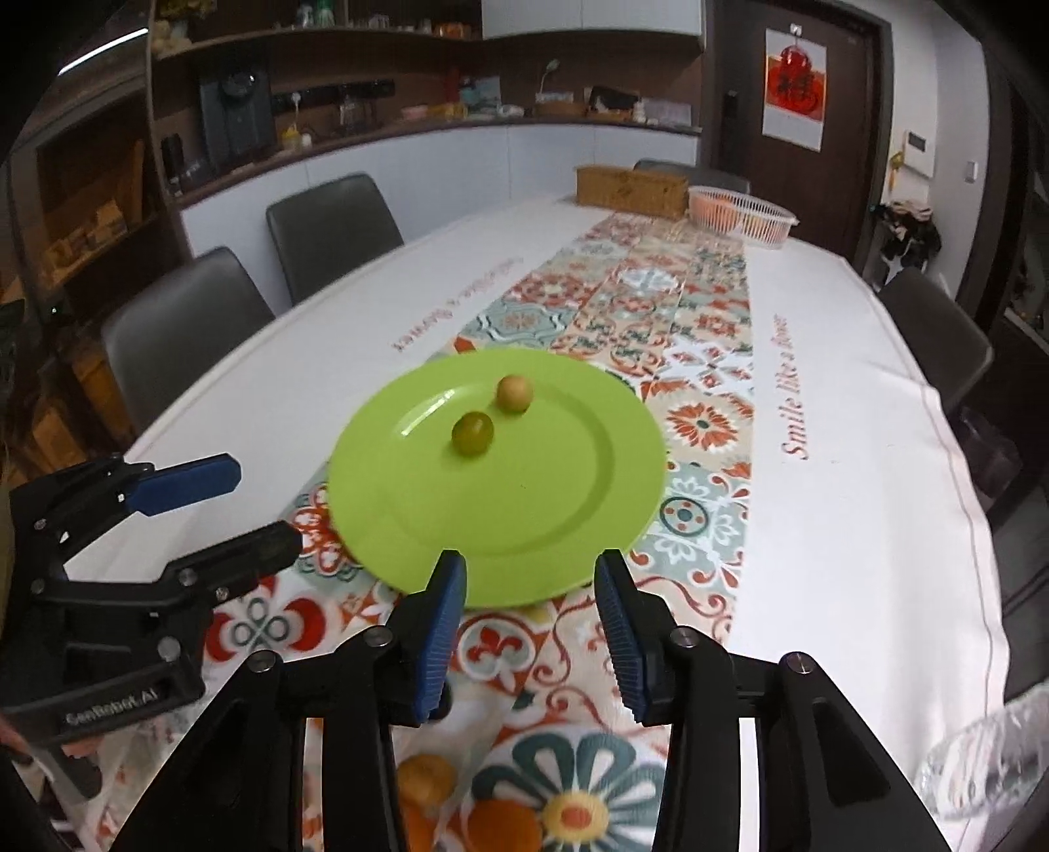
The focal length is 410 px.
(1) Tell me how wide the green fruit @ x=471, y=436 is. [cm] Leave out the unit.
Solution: 2.8
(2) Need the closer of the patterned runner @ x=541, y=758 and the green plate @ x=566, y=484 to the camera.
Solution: patterned runner
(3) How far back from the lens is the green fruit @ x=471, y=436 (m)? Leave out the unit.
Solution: 0.264
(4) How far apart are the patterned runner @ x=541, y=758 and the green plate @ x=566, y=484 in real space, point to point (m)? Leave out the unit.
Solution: 0.162
